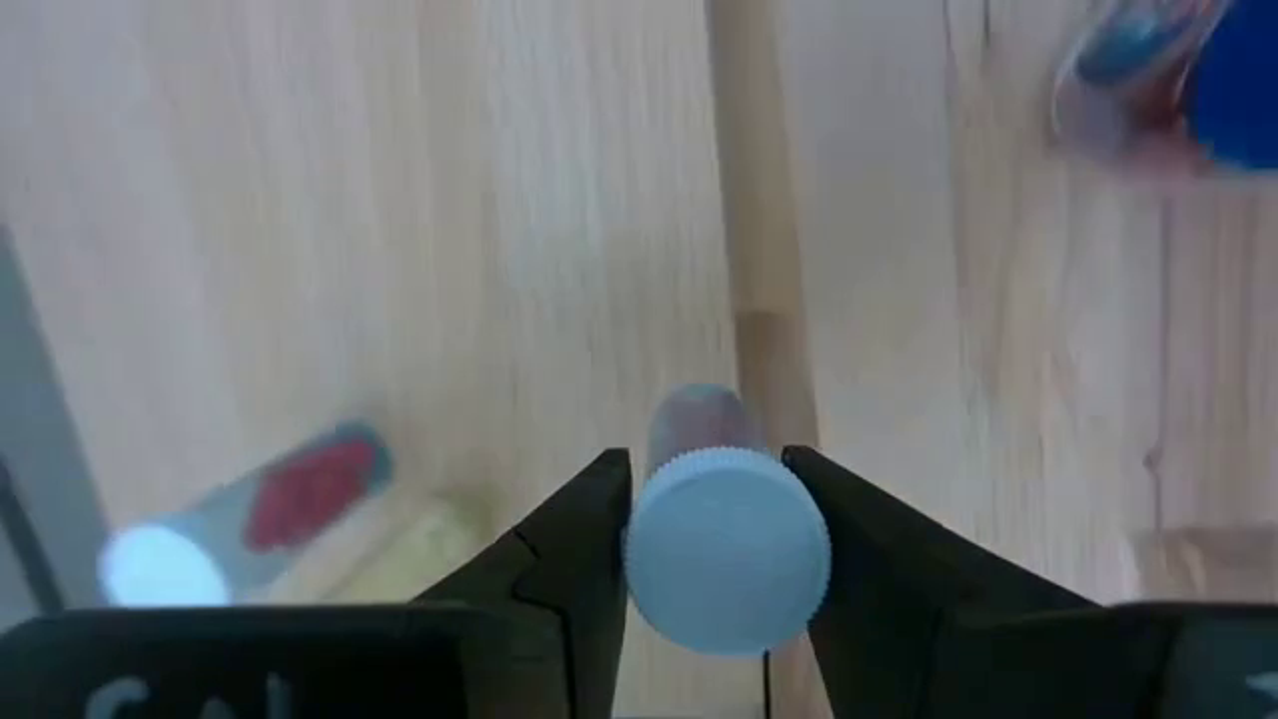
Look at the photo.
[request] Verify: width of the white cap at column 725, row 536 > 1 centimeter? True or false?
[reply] true
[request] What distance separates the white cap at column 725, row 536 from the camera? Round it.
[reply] Somewhere near 8 centimeters.
